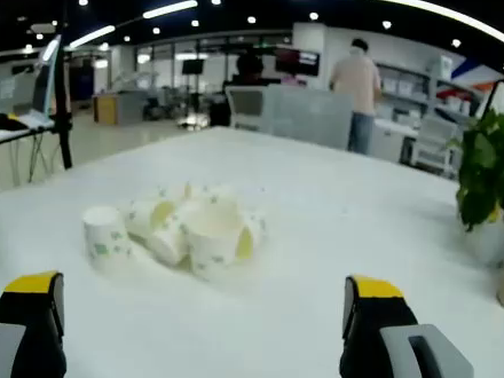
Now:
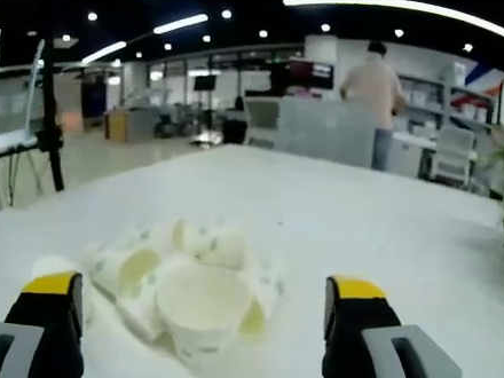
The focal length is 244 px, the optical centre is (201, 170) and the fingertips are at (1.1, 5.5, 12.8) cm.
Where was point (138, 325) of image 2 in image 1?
[167, 252]
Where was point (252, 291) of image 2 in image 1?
[244, 223]
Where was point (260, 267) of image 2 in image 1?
[248, 211]
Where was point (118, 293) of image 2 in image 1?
[151, 230]
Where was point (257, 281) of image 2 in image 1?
[247, 217]
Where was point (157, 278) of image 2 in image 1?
[178, 217]
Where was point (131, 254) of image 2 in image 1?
[156, 205]
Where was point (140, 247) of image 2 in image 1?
[162, 200]
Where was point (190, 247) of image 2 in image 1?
[198, 199]
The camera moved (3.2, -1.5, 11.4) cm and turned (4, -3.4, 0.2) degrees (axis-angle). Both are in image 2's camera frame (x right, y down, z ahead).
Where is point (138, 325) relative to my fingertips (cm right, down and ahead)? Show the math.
Match in image 1: (167, 252)
Lens distortion: too large to triangulate
Depth by eye ≈ 18.8 cm
Right of the camera ≈ -5.9 cm
Down from the camera ≈ 14.5 cm
Offset = (right, down, depth) - fingertips = (-5.9, 14.5, 18.8) - (1.1, 5.5, 12.8) = (-7.0, 9.0, 6.0) cm
Between the fingers? no
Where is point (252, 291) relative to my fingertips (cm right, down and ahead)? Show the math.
Match in image 1: (244, 223)
Lens distortion: too large to triangulate
Depth by eye ≈ 19.0 cm
Right of the camera ≈ 4.5 cm
Down from the camera ≈ 10.5 cm
Offset = (right, down, depth) - fingertips = (4.5, 10.5, 19.0) - (1.1, 5.5, 12.8) = (3.4, 5.0, 6.2) cm
Between the fingers? no
